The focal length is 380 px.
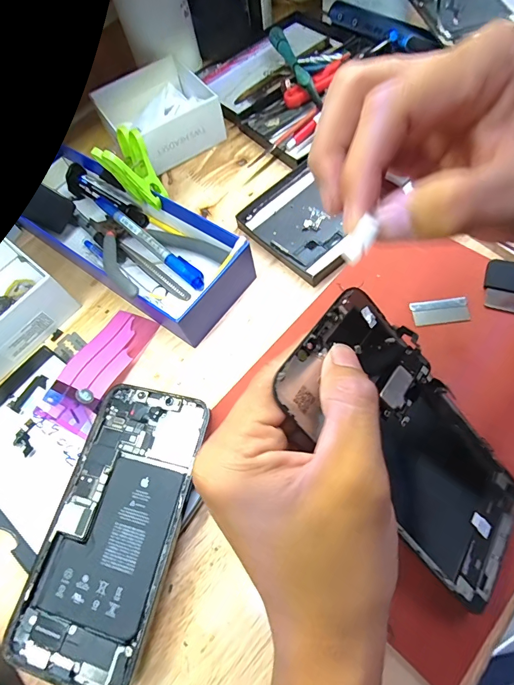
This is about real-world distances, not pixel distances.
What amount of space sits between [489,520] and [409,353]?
0.320 feet

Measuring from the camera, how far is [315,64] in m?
0.395

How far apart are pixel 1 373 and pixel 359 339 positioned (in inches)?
10.87

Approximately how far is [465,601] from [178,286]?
27.5 centimetres

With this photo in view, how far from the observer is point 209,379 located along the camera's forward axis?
28.1 cm

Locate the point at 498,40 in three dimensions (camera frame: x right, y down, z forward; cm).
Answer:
(8.1, -10.2, 12.8)

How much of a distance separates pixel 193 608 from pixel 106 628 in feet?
0.159

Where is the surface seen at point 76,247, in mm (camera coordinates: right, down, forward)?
(-167, -88, 350)

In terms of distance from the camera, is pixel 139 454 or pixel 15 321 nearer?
pixel 139 454

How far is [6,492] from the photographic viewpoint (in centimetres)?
26.5

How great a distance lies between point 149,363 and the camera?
29.7 cm

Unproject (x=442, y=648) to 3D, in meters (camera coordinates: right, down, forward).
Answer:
(0.096, 0.158, 0.196)

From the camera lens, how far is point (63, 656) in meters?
0.204

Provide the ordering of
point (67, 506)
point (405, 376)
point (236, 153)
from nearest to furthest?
point (405, 376), point (67, 506), point (236, 153)

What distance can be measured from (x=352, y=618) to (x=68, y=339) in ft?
0.926

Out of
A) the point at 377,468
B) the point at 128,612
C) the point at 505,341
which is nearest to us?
the point at 377,468

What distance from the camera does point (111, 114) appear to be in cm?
38.9

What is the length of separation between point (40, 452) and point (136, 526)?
0.102 metres

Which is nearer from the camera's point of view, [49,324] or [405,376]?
[405,376]

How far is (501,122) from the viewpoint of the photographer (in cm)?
13.9

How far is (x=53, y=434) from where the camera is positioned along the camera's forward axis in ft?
0.915

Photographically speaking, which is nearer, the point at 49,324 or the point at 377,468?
the point at 377,468

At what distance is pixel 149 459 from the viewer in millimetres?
241
